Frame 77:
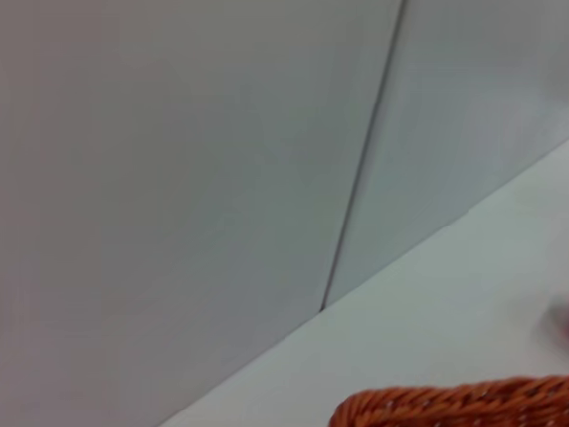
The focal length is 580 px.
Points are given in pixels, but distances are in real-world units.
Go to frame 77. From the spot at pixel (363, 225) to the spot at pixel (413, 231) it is 9.6 cm.
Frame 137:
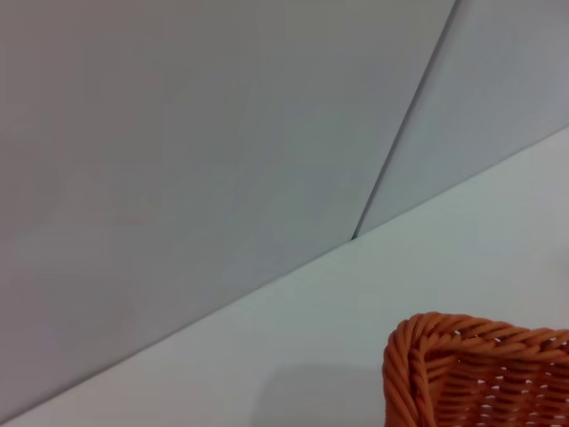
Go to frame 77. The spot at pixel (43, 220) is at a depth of 20.4 cm.
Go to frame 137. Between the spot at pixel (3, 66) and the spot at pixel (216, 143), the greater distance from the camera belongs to the spot at pixel (216, 143).
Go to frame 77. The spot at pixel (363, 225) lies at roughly 40.6 cm from the camera.
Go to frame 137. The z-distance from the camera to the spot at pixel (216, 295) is 30.8 cm.
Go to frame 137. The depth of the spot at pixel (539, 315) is 37.3 cm.
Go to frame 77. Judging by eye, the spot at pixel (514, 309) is 46.2 cm from the camera.
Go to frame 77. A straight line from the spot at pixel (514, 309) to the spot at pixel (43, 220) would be 37.6 cm long.
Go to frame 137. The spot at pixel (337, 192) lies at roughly 32.4 cm from the camera.
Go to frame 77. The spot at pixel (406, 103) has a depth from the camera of 36.2 cm.
